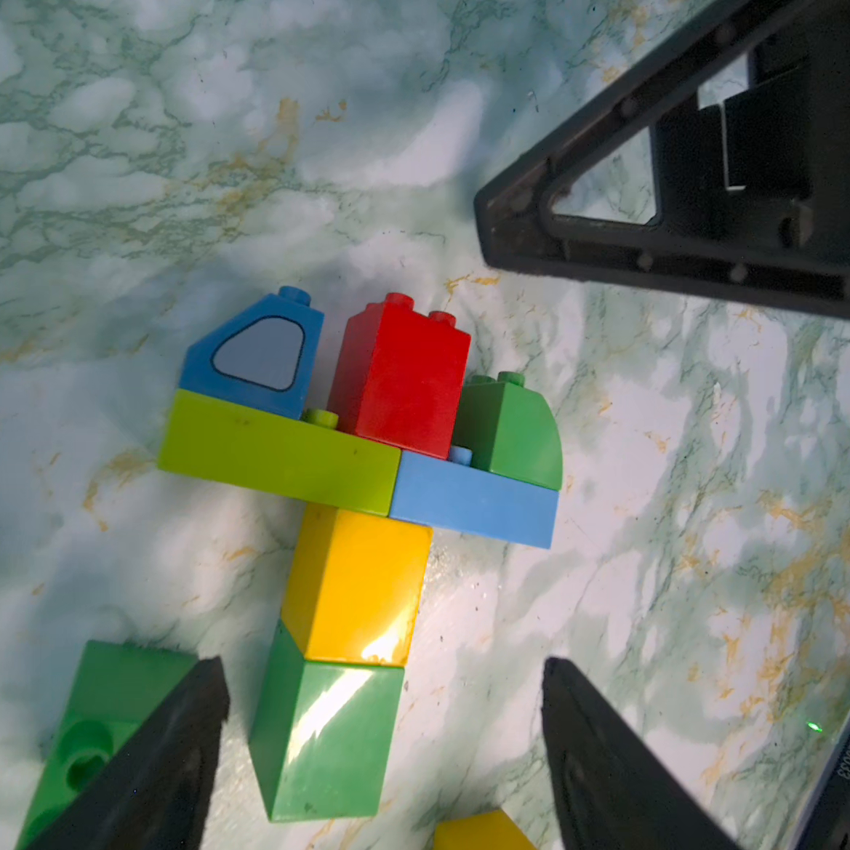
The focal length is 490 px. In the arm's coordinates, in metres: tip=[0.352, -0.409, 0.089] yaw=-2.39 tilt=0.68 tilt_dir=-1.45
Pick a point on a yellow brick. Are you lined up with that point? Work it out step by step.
Yellow brick: at (355, 587)
Going straight down, the gripper lands at: (298, 610)
Offset right in the image ~ 0.015 m
Offset up in the image ~ 0.006 m
Image right, in the arm's axes = (cos(yaw), sin(yaw)) = (cos(-2.39), sin(-2.39)) = (-0.731, -0.683)
Image up, in the arm's axes = (-sin(yaw), cos(yaw)) = (0.683, -0.731)
Move = offset right * image right + offset up * image up = 0.015 * (-0.731, -0.683) + 0.006 * (0.683, -0.731) = (-0.007, -0.015) m
Goal = tip + move = (0.352, -0.409) + (-0.007, -0.015) = (0.345, -0.424) m
Length of the move = sqrt((-0.007)**2 + (-0.015)**2) = 0.017 m
Lined up (within 0.02 m)? 0.017 < 0.02, so yes
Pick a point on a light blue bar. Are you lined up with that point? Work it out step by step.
Light blue bar: at (476, 502)
Going straight down, the gripper lands at: (298, 610)
Offset right in the image ~ 0.057 m
Offset up in the image ~ 0.027 m
Image right, in the arm's axes = (cos(yaw), sin(yaw)) = (cos(-2.39), sin(-2.39)) = (-0.731, -0.683)
Image up, in the arm's axes = (-sin(yaw), cos(yaw)) = (0.683, -0.731)
Move = offset right * image right + offset up * image up = 0.057 * (-0.731, -0.683) + 0.027 * (0.683, -0.731) = (-0.023, -0.059) m
Goal = tip + move = (0.352, -0.409) + (-0.023, -0.059) = (0.329, -0.468) m
Length of the move = sqrt((-0.023)**2 + (-0.059)**2) = 0.063 m
Lined up (within 0.02 m)? 0.063 >= 0.02, so no
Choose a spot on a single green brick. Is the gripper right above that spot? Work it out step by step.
Single green brick: at (107, 724)
Going straight down, the gripper lands at: (298, 610)
Offset right in the image ~ -0.047 m
Offset up in the image ~ -0.012 m
Image right, in the arm's axes = (cos(yaw), sin(yaw)) = (cos(-2.39), sin(-2.39)) = (-0.731, -0.683)
Image up, in the arm's axes = (-sin(yaw), cos(yaw)) = (0.683, -0.731)
Move = offset right * image right + offset up * image up = -0.047 * (-0.731, -0.683) + (-0.012) * (0.683, -0.731) = (0.026, 0.041) m
Goal = tip + move = (0.352, -0.409) + (0.026, 0.041) = (0.378, -0.368) m
Length of the move = sqrt(0.026**2 + 0.041**2) = 0.049 m
Lined up (within 0.02 m)? 0.049 >= 0.02, so no
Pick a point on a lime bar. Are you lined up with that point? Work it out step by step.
Lime bar: at (273, 454)
Going straight down, the gripper lands at: (298, 610)
Offset right in the image ~ -0.010 m
Offset up in the image ~ 0.042 m
Image right, in the arm's axes = (cos(yaw), sin(yaw)) = (cos(-2.39), sin(-2.39)) = (-0.731, -0.683)
Image up, in the arm's axes = (-sin(yaw), cos(yaw)) = (0.683, -0.731)
Move = offset right * image right + offset up * image up = -0.010 * (-0.731, -0.683) + 0.042 * (0.683, -0.731) = (0.036, -0.024) m
Goal = tip + move = (0.352, -0.409) + (0.036, -0.024) = (0.388, -0.433) m
Length of the move = sqrt(0.036**2 + (-0.024)**2) = 0.043 m
Lined up (within 0.02 m)? 0.043 >= 0.02, so no
